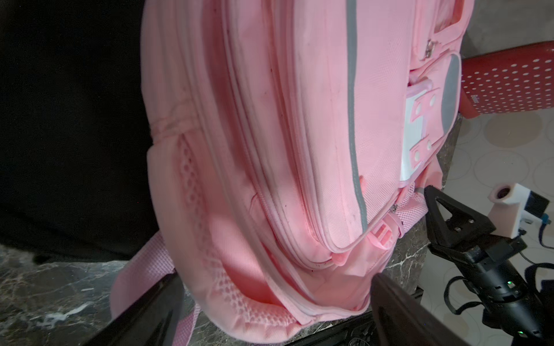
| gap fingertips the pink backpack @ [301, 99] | 8.5 centimeters |
